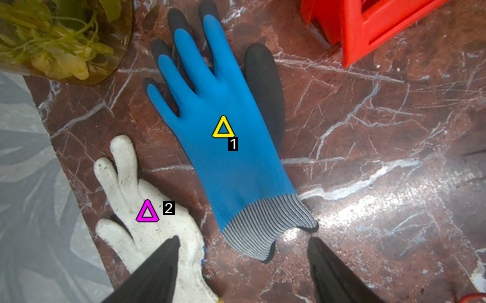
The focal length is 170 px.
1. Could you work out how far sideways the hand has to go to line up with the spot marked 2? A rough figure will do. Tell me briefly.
About 11 cm to the left.
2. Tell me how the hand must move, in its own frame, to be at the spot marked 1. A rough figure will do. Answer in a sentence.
Go 2 cm to the left, 4 cm up and 8 cm forward.
